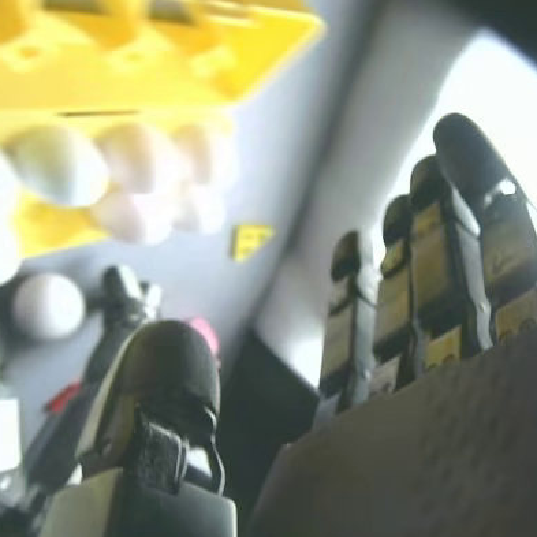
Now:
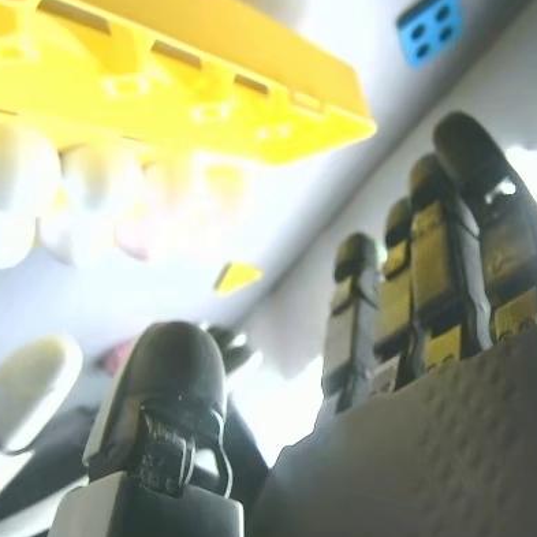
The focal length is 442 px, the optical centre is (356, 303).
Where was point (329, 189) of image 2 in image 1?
[310, 118]
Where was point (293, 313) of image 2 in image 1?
[317, 261]
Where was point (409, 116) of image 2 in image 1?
[369, 8]
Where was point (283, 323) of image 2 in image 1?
[311, 273]
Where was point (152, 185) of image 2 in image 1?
[114, 160]
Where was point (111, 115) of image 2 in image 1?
[41, 96]
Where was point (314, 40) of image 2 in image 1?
out of view
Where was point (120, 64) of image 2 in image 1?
[15, 30]
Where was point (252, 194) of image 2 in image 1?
[221, 142]
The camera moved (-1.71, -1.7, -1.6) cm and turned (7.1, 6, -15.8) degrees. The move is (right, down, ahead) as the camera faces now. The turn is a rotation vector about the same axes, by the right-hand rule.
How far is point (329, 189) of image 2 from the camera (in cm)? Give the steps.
In image 1: (310, 118)
Lens distortion: small
Corrected for the turn = (310, 118) rotated by (-7.1, -6, 15.8) degrees = (310, 166)
Parallax in y = 166 − 189 = -23 px
Pixels from centre = 166 − 303 = -137 px
Depth = (focal length × move down − pixels from centre × move ahead) ÷ parallax = (442 × (-1.7) − (-137) × (-1.6)) ÷ (-23) = (-751.4 − 219.2) ÷ (-23) = -970.6 ÷ (-23) = 42.2 cm
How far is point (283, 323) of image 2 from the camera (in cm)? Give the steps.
In image 1: (311, 273)
Lens distortion: small
Corrected for the turn = (311, 273) rotated by (-7.1, -6, 15.8) degrees = (267, 309)
Parallax in x = 267 − 283 = -16 px
Pixels from centre = 267 − 356 = -89 px
Depth = (focal length × move right − pixels from centre × move ahead) ÷ parallax = (442 × (-1.71) − (-89) × (-1.6)) ÷ (-16) = (-755.82 − 142.4) ÷ (-16) = -898.22 ÷ (-16) = 56.1 cm
